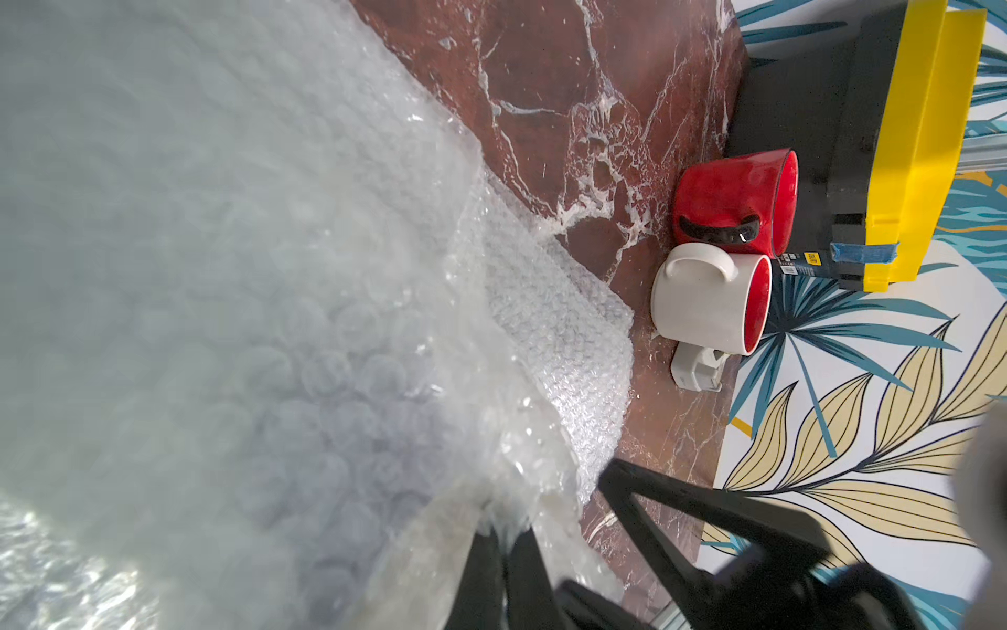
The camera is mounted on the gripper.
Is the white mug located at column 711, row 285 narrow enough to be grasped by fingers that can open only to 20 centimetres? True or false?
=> true
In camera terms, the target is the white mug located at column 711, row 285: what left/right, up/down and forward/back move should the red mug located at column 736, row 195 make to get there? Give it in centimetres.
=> left: 2.1, down: 7.2, forward: 0.1
